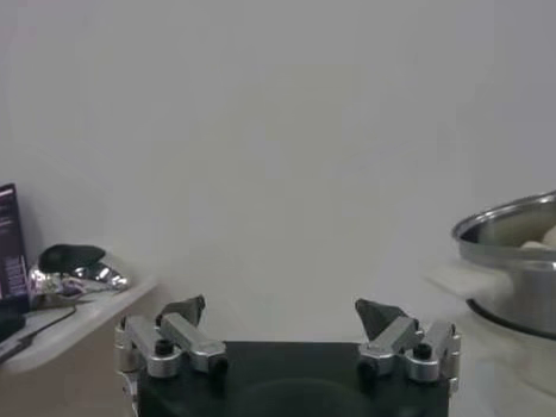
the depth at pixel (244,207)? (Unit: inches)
29.2 in
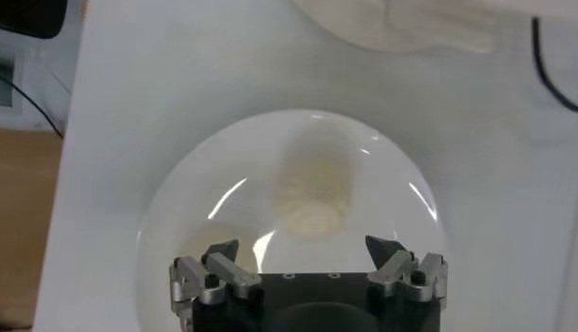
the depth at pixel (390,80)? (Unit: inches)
13.4 in
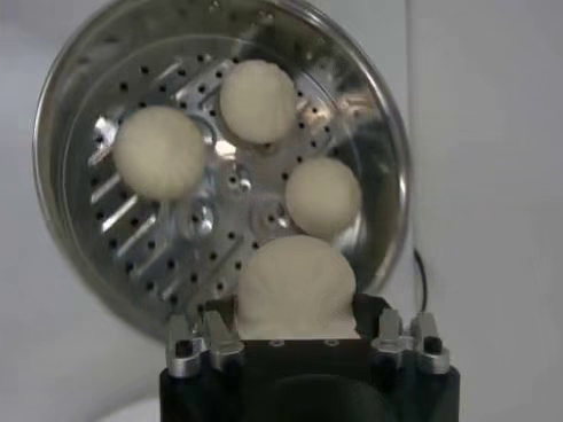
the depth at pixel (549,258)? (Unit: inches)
23.6 in
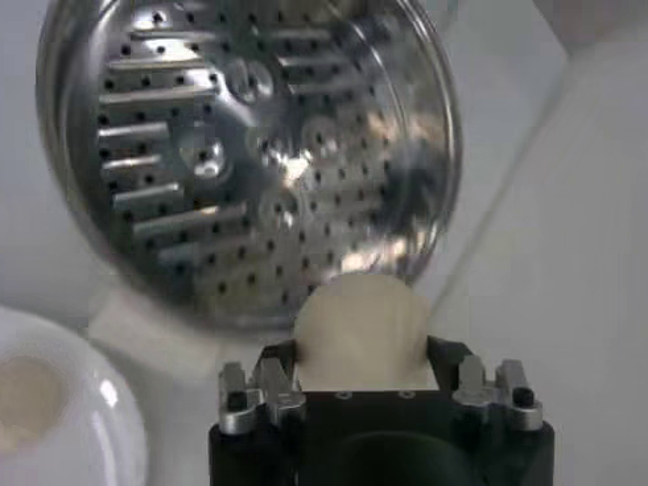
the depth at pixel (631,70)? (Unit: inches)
24.6 in
